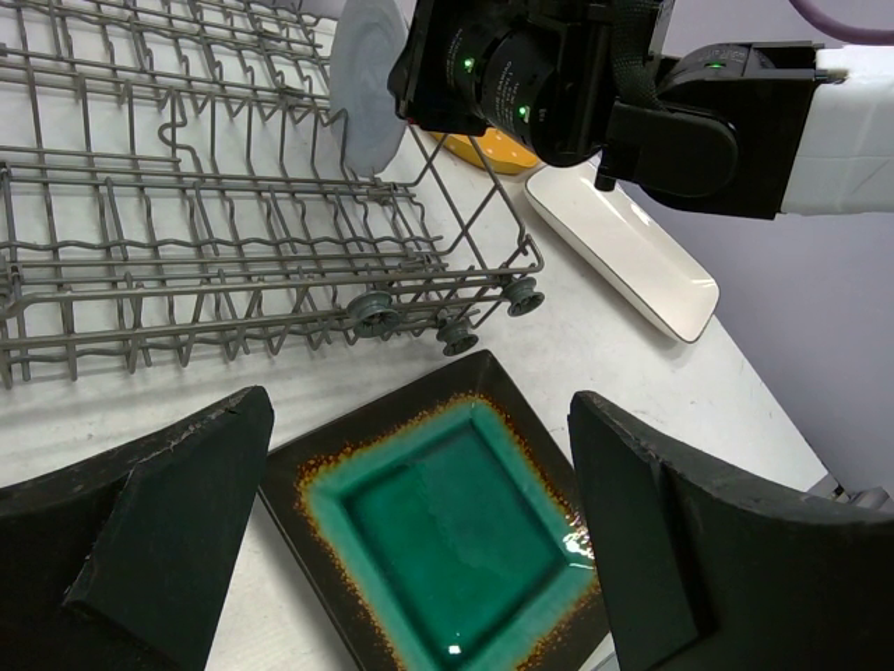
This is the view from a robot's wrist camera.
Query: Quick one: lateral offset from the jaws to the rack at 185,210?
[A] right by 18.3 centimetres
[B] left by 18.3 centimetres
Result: B
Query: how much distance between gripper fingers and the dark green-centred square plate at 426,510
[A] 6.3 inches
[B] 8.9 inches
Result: B
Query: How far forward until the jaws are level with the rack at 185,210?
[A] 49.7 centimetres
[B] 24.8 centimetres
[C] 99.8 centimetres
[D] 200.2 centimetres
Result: B
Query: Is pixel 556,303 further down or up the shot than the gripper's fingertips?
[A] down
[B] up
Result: B
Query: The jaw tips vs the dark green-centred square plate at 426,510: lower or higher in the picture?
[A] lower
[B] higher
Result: B
